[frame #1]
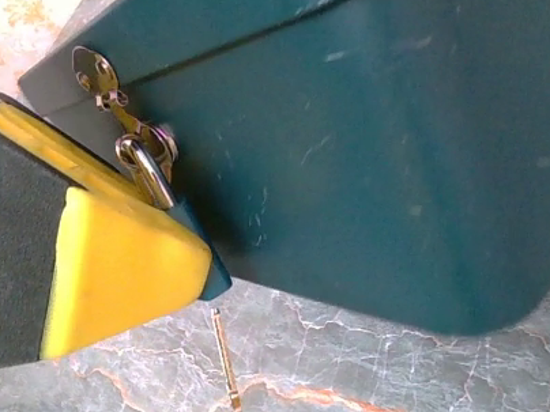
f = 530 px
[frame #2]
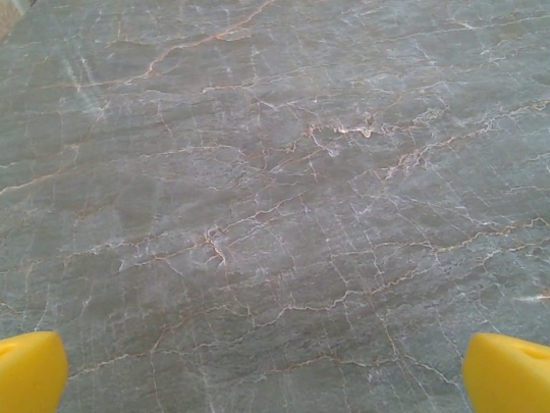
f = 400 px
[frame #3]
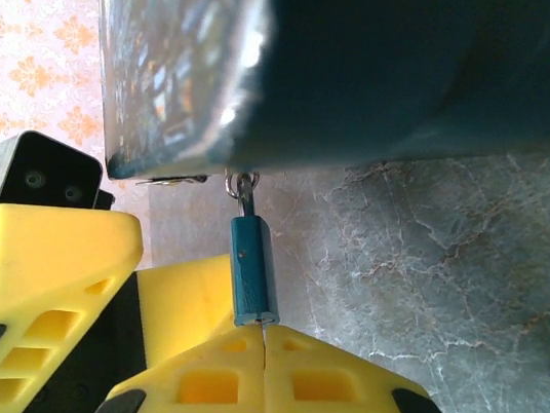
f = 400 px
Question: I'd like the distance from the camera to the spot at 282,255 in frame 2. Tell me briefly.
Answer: It's 187 millimetres away.

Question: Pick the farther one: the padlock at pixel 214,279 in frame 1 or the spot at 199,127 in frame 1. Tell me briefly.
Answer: the padlock at pixel 214,279 in frame 1

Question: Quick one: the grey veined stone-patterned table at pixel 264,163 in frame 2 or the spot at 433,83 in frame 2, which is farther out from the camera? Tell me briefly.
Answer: I'd go with the spot at 433,83 in frame 2.

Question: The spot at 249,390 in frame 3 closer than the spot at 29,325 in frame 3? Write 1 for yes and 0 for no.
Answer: 1

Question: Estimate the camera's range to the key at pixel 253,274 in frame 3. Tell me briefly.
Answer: I'd estimate 97 millimetres.

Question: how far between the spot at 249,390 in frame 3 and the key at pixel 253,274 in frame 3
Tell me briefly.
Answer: It comes to 34 millimetres.

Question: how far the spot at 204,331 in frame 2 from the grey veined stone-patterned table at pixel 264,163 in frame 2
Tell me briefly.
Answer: Straight line: 97 millimetres.

